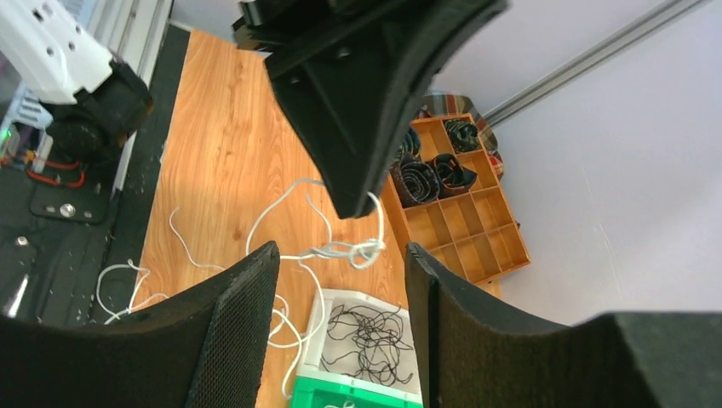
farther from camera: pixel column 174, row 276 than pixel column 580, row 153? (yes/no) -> No.
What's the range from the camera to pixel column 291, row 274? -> About 55.4 centimeters.
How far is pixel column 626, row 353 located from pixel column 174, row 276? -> About 51.1 centimeters.
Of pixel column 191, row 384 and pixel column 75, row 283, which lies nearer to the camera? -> Pixel column 191, row 384.
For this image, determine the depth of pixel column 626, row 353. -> About 3.3 centimeters.
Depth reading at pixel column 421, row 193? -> About 69.2 centimeters.
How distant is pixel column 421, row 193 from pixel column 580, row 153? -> About 33.5 centimeters.
